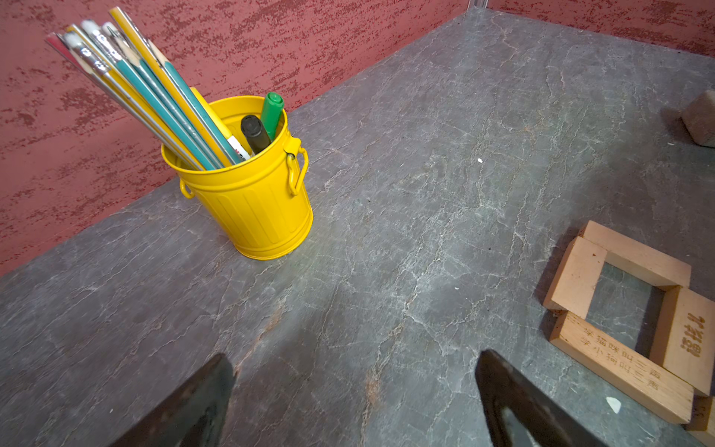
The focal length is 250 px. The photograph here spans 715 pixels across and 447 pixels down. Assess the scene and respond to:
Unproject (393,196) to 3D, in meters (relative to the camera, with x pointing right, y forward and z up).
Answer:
(0.045, 0.297, 0.028)

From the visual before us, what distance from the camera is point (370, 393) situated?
0.623ft

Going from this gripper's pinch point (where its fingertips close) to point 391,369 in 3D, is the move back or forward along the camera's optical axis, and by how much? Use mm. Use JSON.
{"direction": "forward", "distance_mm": 103}

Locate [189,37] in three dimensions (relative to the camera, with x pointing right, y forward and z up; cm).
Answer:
(-19.0, 28.8, 19.8)

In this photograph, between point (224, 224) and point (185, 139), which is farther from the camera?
point (224, 224)

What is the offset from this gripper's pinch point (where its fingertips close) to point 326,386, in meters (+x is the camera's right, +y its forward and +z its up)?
(-0.022, 0.099, -0.069)

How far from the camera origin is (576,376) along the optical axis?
0.188 m

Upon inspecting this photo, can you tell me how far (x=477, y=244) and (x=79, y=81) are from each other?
0.426 meters

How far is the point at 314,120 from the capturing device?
1.289 feet

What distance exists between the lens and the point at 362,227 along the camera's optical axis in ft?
0.902

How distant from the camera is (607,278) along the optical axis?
0.748 feet

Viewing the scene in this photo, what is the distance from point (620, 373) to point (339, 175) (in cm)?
29.7

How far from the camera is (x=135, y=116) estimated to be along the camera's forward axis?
16.6 centimetres

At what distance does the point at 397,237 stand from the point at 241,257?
165 millimetres

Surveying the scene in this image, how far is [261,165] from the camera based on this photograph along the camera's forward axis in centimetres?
18.1

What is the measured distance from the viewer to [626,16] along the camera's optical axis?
0.479 m

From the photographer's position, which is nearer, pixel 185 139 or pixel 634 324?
pixel 185 139

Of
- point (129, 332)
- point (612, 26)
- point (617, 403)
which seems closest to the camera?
point (617, 403)

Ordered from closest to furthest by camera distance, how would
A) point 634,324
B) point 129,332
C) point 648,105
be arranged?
point 634,324
point 129,332
point 648,105

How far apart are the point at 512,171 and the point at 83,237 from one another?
1.697 feet

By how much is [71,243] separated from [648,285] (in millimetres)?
594

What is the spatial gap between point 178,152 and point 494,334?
0.920 feet

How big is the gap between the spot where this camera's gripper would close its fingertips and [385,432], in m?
0.122

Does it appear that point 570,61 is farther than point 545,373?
Yes

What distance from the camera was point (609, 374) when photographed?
7.07 inches

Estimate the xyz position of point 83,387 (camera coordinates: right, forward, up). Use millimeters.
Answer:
(-223, 205, -128)

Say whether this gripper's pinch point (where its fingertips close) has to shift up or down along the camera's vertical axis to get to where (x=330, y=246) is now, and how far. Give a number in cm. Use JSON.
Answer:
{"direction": "up", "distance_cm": 2.6}
